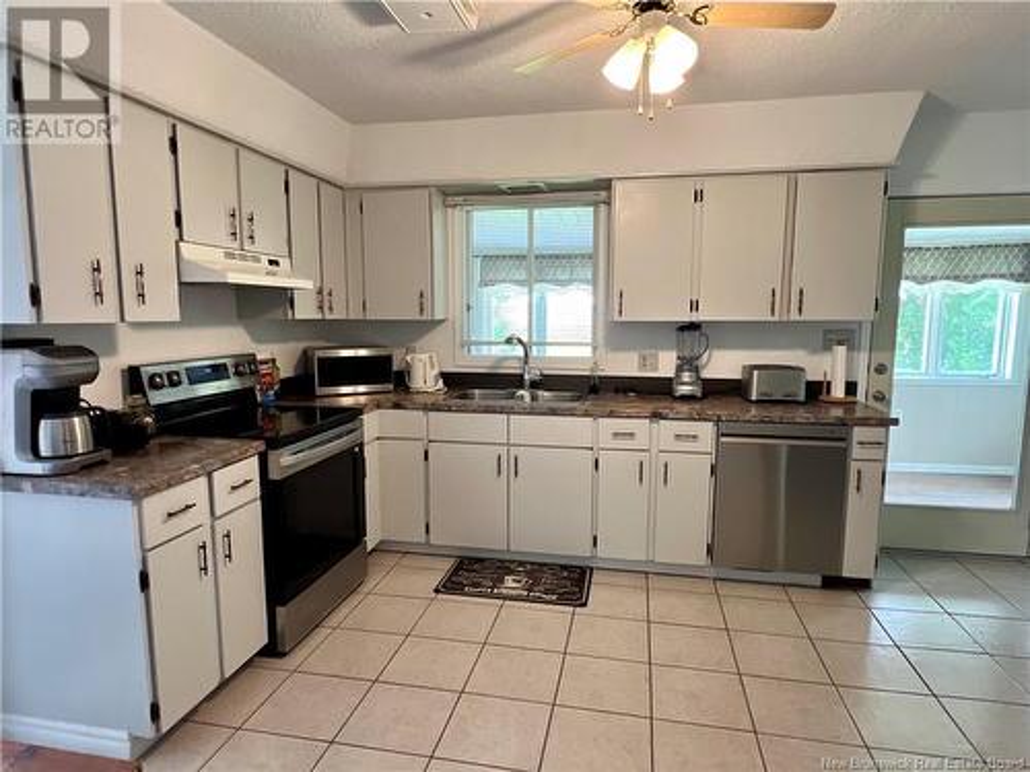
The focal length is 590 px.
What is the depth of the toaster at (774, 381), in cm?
320.9
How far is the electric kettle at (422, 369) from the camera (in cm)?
368.4
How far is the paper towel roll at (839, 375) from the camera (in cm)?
327.0
